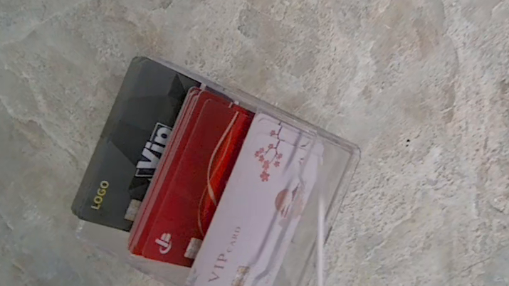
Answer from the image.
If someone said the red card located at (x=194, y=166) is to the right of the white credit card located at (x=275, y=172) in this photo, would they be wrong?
yes

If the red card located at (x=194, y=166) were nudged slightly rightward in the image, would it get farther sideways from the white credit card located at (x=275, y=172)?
no

